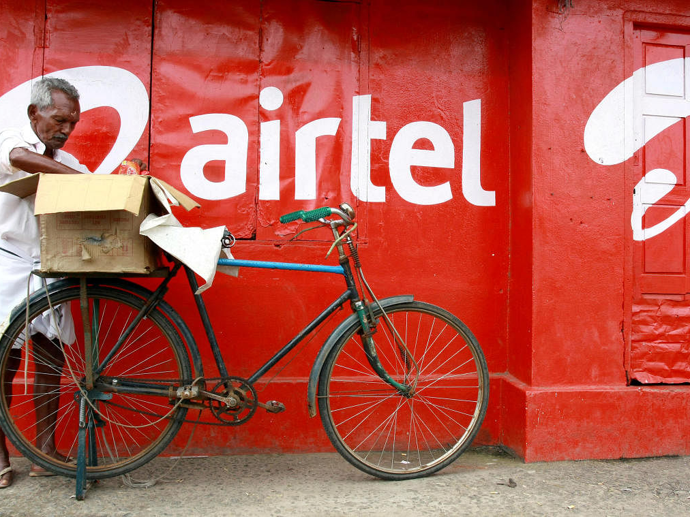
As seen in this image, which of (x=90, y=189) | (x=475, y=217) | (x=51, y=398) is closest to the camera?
(x=90, y=189)

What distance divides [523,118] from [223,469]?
2713 millimetres

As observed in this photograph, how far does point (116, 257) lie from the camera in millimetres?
2678

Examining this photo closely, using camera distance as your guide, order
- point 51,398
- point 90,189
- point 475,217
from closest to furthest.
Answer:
point 90,189 < point 51,398 < point 475,217

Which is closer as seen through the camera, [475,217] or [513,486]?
[513,486]

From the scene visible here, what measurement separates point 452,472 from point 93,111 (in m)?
2.97

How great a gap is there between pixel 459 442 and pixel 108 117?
2781 millimetres

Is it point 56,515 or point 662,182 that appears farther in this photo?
point 662,182

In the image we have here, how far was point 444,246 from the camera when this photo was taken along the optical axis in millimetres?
3694

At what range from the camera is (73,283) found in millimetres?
2911

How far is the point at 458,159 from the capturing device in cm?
372

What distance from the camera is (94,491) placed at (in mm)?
2929

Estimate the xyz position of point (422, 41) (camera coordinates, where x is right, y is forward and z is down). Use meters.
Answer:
(0.50, 3.74, -1.40)

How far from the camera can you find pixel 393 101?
3.70 meters

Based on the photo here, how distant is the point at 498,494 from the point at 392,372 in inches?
37.9

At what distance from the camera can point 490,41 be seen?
12.4 feet

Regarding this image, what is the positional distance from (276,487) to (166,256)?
4.29 ft

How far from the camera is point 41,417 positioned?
3.10 meters

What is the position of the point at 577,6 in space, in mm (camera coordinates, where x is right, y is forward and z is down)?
(1402, 3468, -1523)

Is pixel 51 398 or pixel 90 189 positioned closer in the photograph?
pixel 90 189

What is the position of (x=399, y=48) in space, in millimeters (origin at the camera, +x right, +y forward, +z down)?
(349, 3727, -1346)

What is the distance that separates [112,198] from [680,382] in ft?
11.1

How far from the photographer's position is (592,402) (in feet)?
11.0
